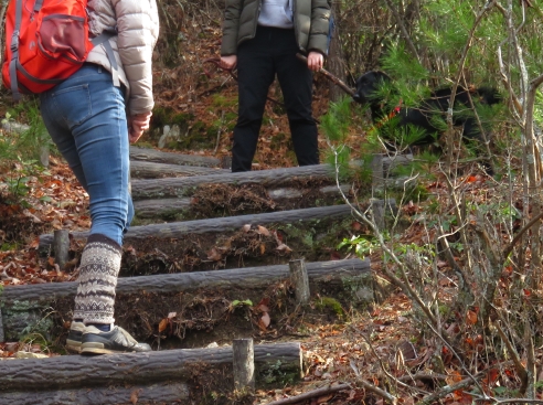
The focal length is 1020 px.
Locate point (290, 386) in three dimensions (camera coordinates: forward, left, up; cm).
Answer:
(465, -9, -83)

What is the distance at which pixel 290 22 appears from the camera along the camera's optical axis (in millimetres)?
7204

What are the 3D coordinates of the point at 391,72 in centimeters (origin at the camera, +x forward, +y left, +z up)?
(764, -90, 98)

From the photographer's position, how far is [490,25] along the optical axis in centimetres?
507

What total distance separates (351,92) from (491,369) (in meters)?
4.53

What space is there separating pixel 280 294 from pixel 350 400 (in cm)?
125

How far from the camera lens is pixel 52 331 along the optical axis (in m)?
5.58

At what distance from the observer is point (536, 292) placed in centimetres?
395

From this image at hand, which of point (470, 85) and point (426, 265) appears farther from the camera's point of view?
point (470, 85)

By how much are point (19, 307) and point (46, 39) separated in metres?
1.71

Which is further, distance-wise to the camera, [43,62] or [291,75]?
[291,75]

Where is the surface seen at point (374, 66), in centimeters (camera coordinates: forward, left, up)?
(1004, -102, 135)

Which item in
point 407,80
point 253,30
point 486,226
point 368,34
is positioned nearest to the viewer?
point 486,226

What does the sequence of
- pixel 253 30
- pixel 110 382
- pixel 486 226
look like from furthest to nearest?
1. pixel 253 30
2. pixel 110 382
3. pixel 486 226

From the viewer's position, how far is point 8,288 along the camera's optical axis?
18.5 ft

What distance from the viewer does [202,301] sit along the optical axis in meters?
5.46

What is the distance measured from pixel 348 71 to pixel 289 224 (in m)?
4.18

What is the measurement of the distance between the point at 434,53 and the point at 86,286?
381 cm

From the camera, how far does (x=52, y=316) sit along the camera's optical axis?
18.4 feet

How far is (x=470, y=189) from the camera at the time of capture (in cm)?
488

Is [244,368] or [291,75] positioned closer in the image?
[244,368]

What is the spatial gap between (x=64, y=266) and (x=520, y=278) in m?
3.50

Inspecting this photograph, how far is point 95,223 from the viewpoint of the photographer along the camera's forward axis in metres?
4.74
